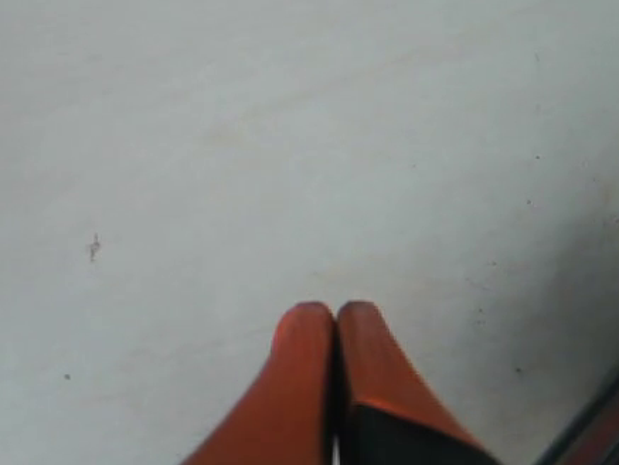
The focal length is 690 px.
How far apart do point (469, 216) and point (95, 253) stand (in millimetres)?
119

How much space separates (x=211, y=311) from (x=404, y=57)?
4.17 inches

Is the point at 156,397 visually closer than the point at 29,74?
Yes

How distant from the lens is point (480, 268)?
220 mm

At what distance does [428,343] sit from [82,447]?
0.345 feet

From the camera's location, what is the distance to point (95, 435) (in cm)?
21.1

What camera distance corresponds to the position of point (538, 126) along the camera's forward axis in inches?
9.04

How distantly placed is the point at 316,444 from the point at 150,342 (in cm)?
14.6

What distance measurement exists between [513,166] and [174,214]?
0.111 m

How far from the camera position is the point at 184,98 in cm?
23.2

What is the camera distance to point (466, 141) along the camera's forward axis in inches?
9.00

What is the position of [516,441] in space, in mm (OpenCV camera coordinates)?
(61, 61, 210)

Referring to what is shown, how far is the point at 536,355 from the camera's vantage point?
215mm

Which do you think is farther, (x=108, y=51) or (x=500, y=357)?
(x=108, y=51)

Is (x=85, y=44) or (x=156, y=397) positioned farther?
(x=85, y=44)

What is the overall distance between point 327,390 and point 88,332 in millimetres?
141

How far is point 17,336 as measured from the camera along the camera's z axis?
0.216 m

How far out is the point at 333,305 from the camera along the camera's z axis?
21.8 cm

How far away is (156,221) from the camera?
8.78 inches

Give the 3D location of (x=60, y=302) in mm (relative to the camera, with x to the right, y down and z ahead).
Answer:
(-76, 21, 218)

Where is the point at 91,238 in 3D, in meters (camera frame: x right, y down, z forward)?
(-0.068, 0.002, 0.222)
